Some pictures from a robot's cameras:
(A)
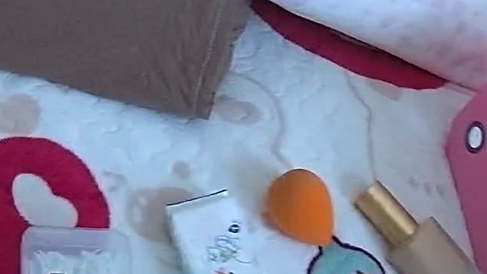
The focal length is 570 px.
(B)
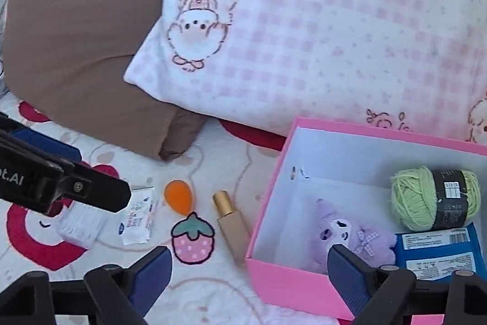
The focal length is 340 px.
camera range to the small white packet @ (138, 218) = 46.4cm
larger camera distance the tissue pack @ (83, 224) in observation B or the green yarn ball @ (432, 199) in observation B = The tissue pack
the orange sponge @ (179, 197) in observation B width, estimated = 5.2cm
